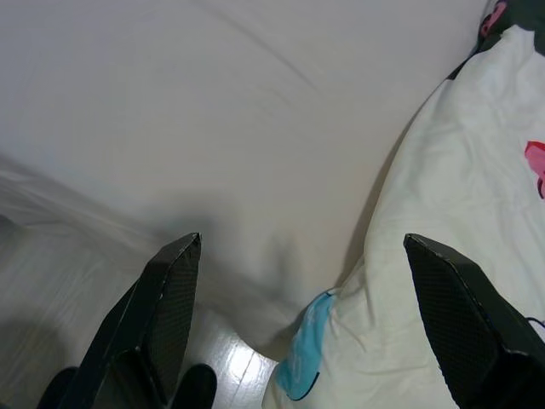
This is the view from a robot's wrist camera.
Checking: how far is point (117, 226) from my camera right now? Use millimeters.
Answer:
314
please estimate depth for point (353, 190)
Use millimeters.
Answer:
314
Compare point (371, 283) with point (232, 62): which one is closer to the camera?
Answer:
point (371, 283)
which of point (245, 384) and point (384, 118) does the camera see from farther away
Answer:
point (245, 384)
